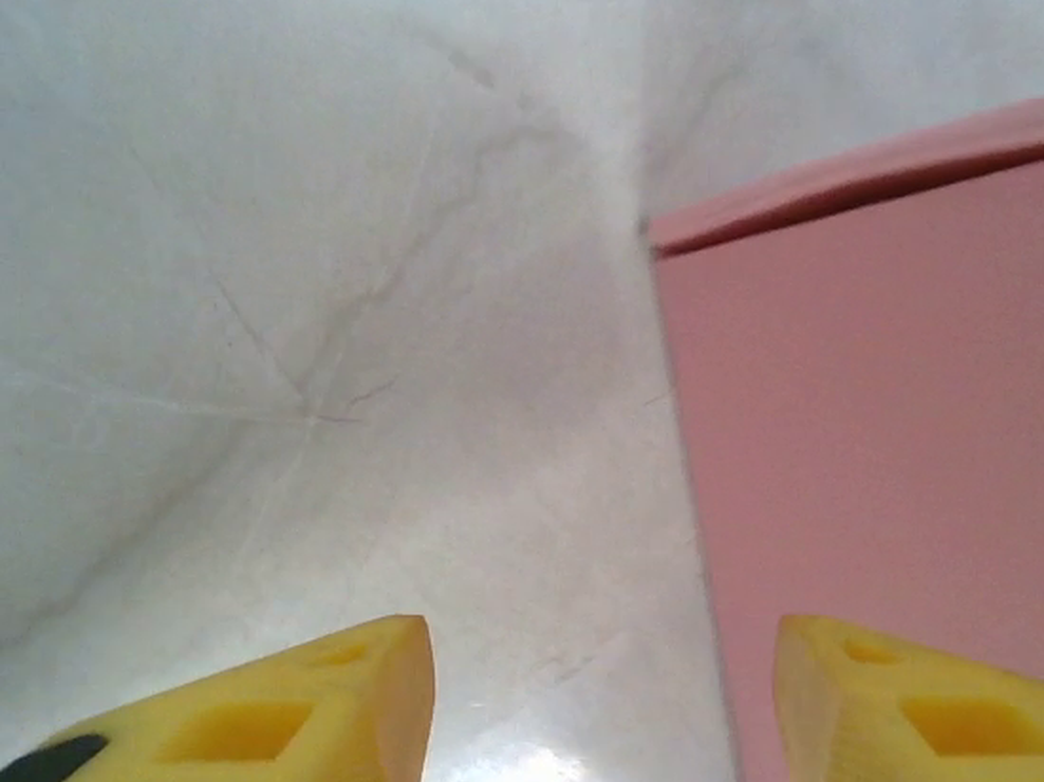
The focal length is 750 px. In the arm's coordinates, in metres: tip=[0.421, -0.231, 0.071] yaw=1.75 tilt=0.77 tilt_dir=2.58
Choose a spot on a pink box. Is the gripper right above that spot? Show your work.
Pink box: at (942, 333)
Spot straight below the gripper: (453, 593)
Gap right in the picture ≈ 0.047 m
Gap up in the picture ≈ 0.042 m
Picture right, in the arm's axes = (cos(yaw), sin(yaw)) = (cos(1.75), sin(1.75)) = (-0.178, 0.984)
Picture up, in the arm's axes = (-sin(yaw), cos(yaw)) = (-0.984, -0.178)
Move = gap right * picture right + gap up * picture up = 0.047 * (-0.178, 0.984) + 0.042 * (-0.984, -0.178) = (-0.050, 0.039) m
Goal = tip + move = (0.421, -0.231) + (-0.050, 0.039) = (0.371, -0.192) m
Length of the move = sqrt((-0.050)^2 + 0.039^2) = 0.063 m
Lined up (within 0.02 m)? 0.063 >= 0.02, so no
